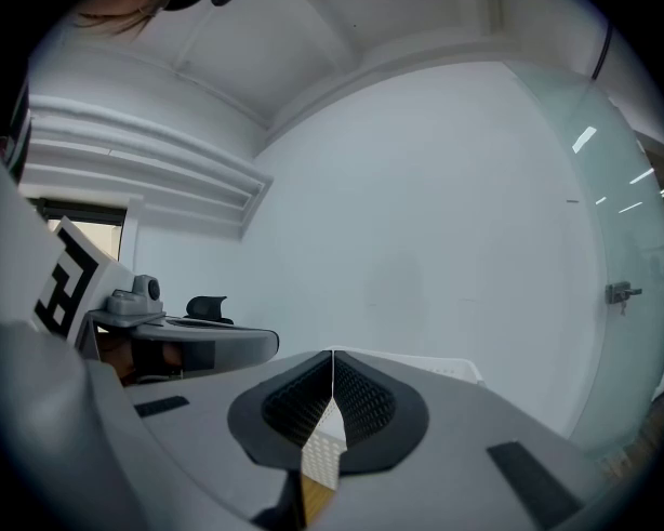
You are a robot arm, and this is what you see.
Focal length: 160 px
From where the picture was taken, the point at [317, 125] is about 1067 millimetres away.
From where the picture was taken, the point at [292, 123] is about 1435 millimetres away.
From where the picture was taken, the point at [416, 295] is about 666 millimetres away.
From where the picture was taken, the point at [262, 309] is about 1249 millimetres away.
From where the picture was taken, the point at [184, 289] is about 1078 millimetres away.
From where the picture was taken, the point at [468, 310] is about 543 millimetres away.
